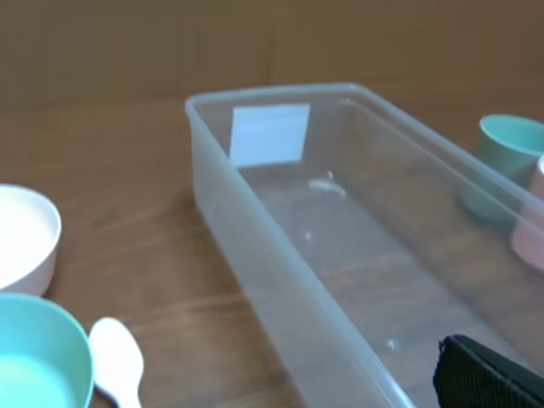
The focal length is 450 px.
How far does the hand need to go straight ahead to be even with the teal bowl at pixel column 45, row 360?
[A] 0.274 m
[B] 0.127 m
B

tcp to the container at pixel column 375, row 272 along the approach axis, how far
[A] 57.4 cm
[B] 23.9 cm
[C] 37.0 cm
B

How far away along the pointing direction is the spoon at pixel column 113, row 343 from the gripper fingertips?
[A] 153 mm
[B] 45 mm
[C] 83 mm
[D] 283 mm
A

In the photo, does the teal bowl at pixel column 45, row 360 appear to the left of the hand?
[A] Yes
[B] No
A

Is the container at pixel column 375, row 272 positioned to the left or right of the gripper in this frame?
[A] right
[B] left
A

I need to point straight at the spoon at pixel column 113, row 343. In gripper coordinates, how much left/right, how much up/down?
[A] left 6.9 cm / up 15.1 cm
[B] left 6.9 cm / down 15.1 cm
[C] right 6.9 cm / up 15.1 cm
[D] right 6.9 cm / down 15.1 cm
B

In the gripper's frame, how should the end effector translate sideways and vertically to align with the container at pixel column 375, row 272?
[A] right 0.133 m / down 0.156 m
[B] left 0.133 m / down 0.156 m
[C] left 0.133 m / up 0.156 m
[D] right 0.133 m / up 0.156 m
A

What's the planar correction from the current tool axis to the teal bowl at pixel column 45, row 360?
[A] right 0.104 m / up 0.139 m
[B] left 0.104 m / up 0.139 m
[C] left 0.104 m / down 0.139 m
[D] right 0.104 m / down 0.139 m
C

